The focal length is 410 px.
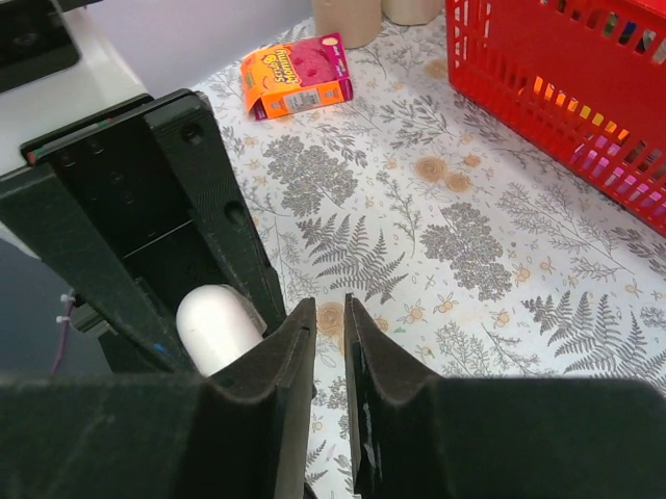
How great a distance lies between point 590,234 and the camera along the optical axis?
0.471m

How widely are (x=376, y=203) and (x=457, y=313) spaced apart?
17.3cm

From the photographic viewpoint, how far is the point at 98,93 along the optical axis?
0.476 feet

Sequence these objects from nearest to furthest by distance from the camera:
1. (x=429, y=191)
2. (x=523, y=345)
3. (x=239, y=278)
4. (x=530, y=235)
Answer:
(x=239, y=278)
(x=523, y=345)
(x=530, y=235)
(x=429, y=191)

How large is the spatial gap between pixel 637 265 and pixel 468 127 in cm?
26.4

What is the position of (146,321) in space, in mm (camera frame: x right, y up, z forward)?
(-67, -24, 147)

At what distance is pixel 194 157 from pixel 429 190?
16.52 inches

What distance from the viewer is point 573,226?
1.569 feet

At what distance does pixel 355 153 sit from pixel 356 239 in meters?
0.134

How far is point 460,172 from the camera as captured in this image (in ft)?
1.744

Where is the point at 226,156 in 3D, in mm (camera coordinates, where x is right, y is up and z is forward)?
(-40, 37, 153)

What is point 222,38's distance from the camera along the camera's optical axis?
2.308ft

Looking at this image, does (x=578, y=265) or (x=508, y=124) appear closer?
(x=578, y=265)

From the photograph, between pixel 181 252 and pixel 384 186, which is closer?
pixel 181 252

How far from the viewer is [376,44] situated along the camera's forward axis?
2.136 feet

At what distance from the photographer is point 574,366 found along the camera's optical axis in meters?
0.417

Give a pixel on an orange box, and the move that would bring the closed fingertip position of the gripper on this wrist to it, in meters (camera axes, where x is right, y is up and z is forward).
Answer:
(293, 77), offset (-0.056, 0.275, 0.441)

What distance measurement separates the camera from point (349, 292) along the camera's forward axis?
48.7 cm
